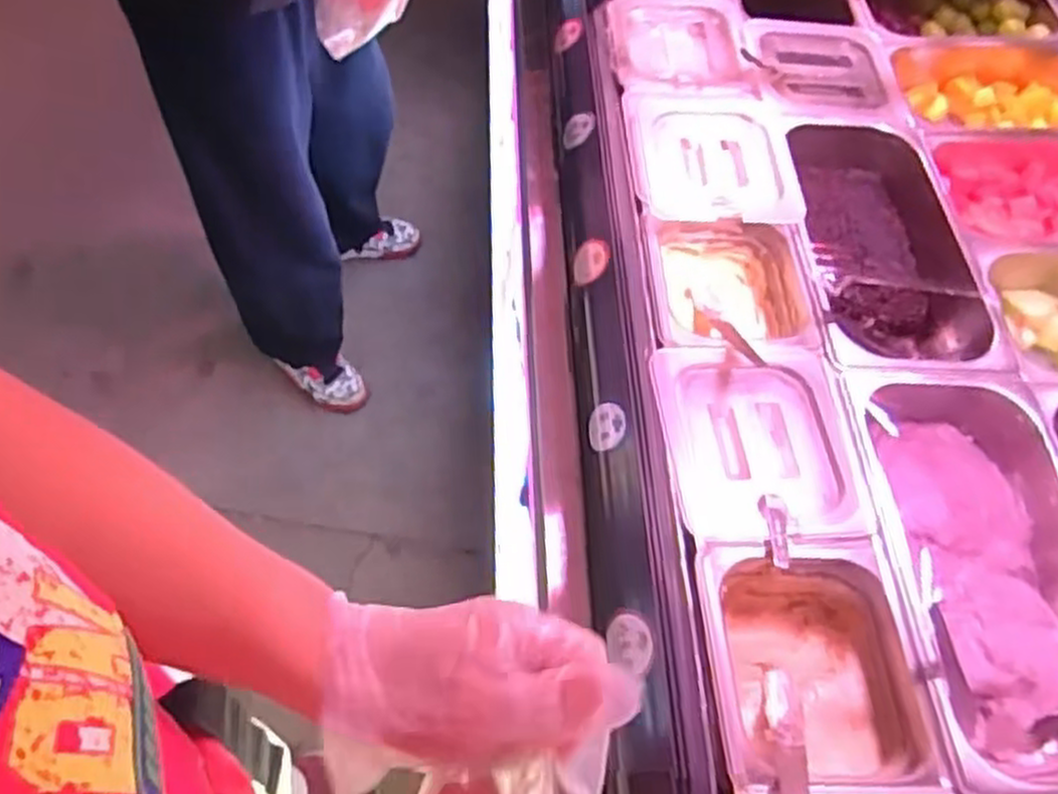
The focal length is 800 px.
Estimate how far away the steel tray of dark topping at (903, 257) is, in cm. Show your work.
Opposite edges: (860, 126), (919, 361)
Real span ~ 25.6 cm
Span in pixels = sqrt((919 - 860)**2 + (361 - 126)**2) = 242 px
Distance from the camera = focal length * real span / span in pixels = 800 * 25.6 / 242 = 84.6 cm
